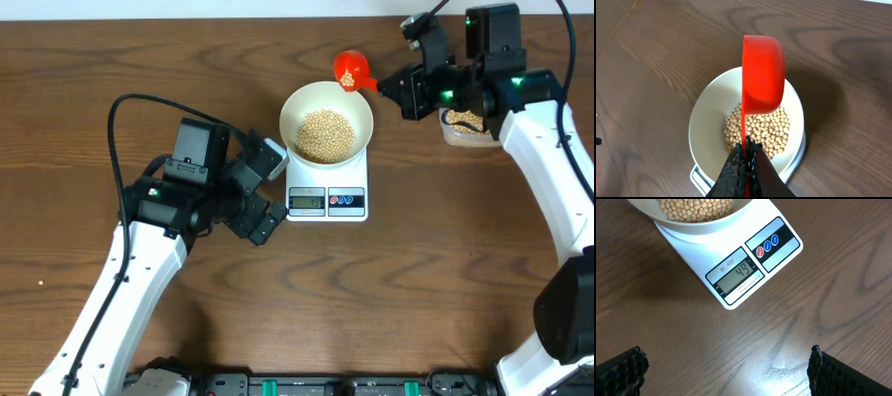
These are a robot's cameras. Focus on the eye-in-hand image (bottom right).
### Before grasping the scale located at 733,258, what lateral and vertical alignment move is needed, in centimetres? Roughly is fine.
1 to the right, then 1 up

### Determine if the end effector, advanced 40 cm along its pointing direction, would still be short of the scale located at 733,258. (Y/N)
N

